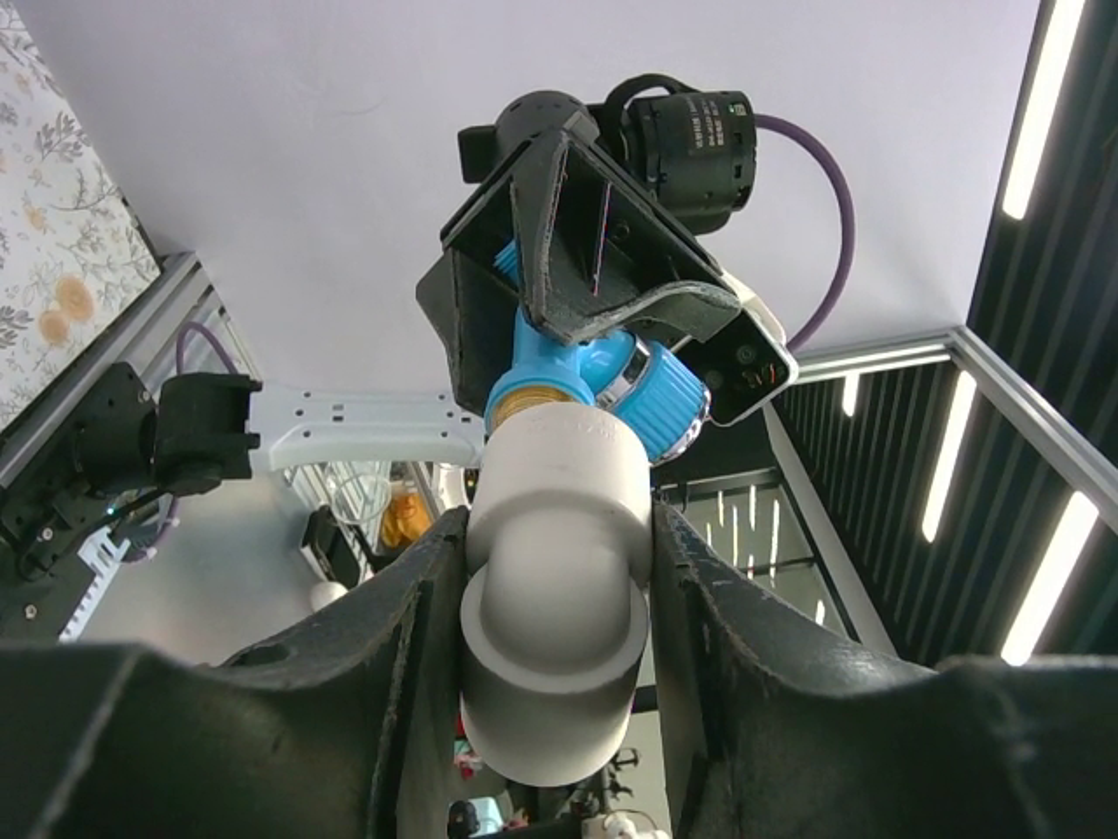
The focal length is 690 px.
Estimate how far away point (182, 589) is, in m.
0.655
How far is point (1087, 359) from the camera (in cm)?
223.3
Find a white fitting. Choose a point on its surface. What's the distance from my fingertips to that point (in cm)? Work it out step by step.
Where the fingertips would meet: pixel (560, 512), depth ~ 14.9 cm
White fitting: pixel (561, 516), depth ~ 12.3 cm
Forward = object depth - fingertip depth = 12.3 - 14.9 = -2.6 cm
Right of the fingertips ~ 0.1 cm
Down from the fingertips ~ -0.3 cm
Distance = sqrt(forward**2 + right**2 + down**2) = sqrt((-2.6)**2 + 0.1**2 + (-0.3)**2) = 2.6 cm
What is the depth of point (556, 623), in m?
0.114
